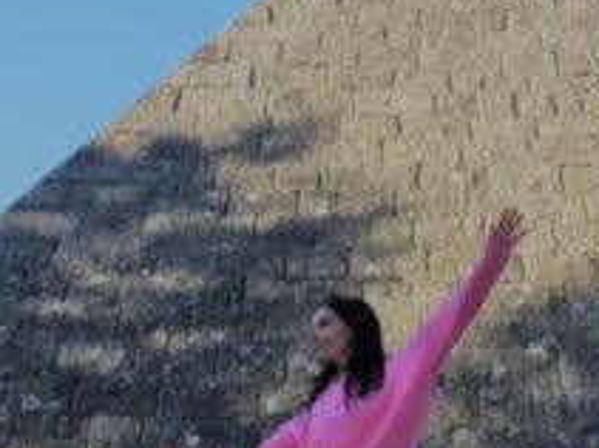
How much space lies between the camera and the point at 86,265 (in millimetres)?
6810

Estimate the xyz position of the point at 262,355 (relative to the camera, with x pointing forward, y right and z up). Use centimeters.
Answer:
(635, -18, -66)

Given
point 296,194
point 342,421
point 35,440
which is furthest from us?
point 296,194

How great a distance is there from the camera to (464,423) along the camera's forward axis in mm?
6052

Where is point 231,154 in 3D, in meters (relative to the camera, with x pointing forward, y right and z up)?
(7.39, -0.39, 0.40)

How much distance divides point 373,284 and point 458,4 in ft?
8.41

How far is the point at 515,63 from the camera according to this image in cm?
799

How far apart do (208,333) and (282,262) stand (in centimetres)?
60

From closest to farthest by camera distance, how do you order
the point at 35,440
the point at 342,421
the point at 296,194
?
the point at 342,421 → the point at 35,440 → the point at 296,194

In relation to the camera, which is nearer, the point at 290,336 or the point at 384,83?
the point at 290,336

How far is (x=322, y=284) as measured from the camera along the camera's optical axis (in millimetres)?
6659

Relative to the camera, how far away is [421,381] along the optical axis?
3.93 meters

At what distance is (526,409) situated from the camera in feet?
20.0

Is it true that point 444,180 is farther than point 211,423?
Yes

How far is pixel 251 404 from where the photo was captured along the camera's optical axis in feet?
20.1

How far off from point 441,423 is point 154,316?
1.58m

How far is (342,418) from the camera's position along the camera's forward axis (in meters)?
3.99

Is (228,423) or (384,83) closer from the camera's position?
(228,423)

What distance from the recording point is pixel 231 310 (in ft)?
21.6

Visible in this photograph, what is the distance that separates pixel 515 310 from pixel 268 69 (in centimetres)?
233

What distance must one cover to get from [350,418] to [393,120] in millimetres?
3836

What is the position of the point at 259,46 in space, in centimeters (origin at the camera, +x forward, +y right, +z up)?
(807, -25, 111)

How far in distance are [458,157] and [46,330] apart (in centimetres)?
253
